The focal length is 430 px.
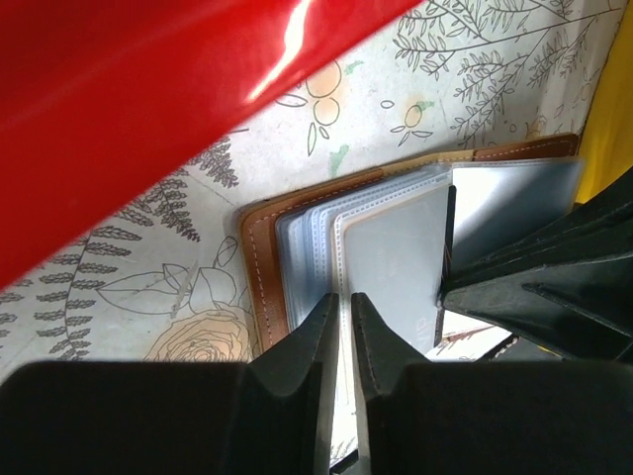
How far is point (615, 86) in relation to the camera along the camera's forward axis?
0.21m

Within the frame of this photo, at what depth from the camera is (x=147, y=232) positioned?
11.7 cm

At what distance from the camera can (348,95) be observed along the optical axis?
13.5 cm

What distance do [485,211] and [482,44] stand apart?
0.214 feet

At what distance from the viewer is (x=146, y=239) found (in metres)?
0.12

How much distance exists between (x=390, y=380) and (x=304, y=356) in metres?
0.02

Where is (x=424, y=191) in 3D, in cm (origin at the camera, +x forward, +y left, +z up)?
(15.4, -4.0, 1.7)

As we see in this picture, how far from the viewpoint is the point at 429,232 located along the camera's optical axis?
0.17 metres

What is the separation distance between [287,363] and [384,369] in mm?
19

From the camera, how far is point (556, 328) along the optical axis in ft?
0.60

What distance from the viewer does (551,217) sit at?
0.19m

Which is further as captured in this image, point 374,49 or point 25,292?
point 374,49

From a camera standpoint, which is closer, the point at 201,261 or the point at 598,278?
the point at 201,261

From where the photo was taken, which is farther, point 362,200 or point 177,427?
point 362,200

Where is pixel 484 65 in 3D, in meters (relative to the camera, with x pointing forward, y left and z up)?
(0.164, -0.067, 0.068)

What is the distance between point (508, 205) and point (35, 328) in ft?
0.55

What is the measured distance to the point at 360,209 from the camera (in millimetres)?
141

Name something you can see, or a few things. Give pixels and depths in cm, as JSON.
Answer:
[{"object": "brown cover", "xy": [261, 257], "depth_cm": 13.8}]
